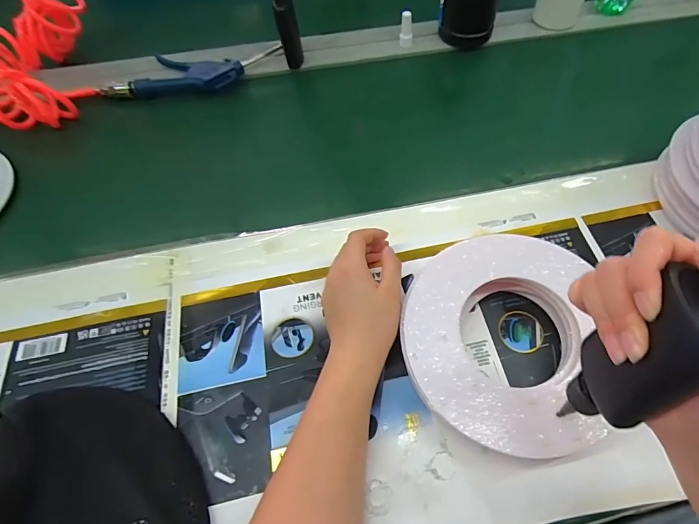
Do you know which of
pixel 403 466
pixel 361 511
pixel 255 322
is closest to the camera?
pixel 361 511

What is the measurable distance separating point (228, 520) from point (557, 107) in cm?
73.3

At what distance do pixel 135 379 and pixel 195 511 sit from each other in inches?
5.46

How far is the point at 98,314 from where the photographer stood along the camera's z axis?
44.4cm

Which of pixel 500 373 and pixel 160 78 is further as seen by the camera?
pixel 160 78

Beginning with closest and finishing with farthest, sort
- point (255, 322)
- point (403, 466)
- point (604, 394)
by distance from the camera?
point (604, 394) → point (403, 466) → point (255, 322)

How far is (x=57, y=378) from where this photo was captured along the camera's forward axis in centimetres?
41.6

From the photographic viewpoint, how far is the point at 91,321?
0.44m

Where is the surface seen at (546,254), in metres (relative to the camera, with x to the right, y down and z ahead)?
(0.190, -0.007, 0.369)

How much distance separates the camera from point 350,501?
11.49 inches

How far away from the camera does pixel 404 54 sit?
64.8 centimetres

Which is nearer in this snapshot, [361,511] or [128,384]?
[361,511]

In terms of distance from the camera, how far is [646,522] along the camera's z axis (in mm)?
377

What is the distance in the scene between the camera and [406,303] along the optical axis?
1.182 feet

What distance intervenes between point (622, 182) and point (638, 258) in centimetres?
36.3

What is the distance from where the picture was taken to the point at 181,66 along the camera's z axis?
640mm

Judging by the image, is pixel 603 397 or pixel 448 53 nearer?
pixel 603 397

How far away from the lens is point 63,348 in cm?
42.9

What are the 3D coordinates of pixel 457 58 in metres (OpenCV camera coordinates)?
(0.179, -0.331, 0.645)

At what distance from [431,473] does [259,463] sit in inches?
5.66

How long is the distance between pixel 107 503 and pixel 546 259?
1.325 ft

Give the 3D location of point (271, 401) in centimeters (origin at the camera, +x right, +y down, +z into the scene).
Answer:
(-6.8, 12.6, 37.7)

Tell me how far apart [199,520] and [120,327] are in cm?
20.3
